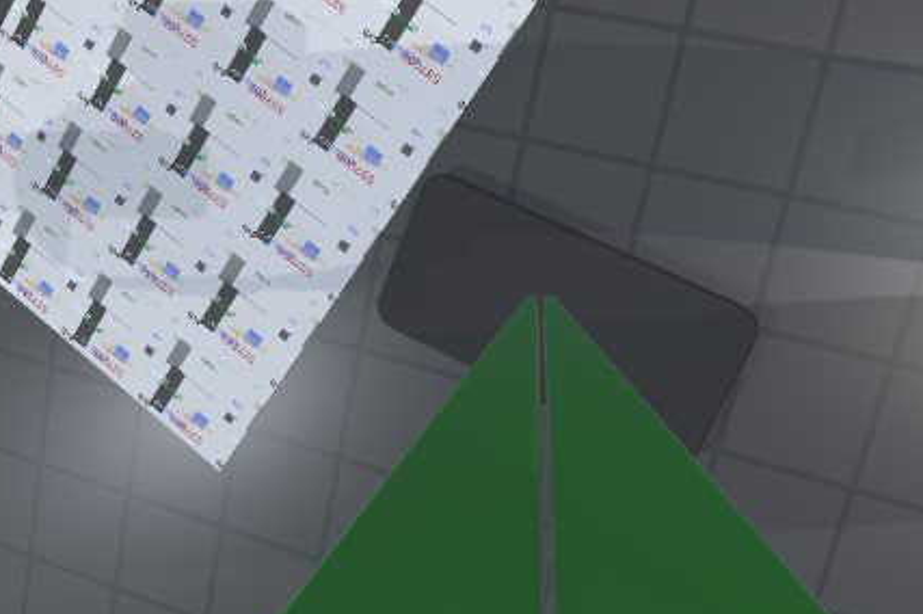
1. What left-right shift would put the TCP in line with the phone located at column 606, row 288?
right by 2.7 centimeters
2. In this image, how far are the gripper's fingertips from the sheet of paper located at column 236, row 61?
19.7 centimeters
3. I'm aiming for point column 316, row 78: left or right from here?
left
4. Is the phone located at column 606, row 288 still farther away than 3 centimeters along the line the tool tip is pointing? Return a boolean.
true
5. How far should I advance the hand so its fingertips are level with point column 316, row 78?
11.9 centimeters
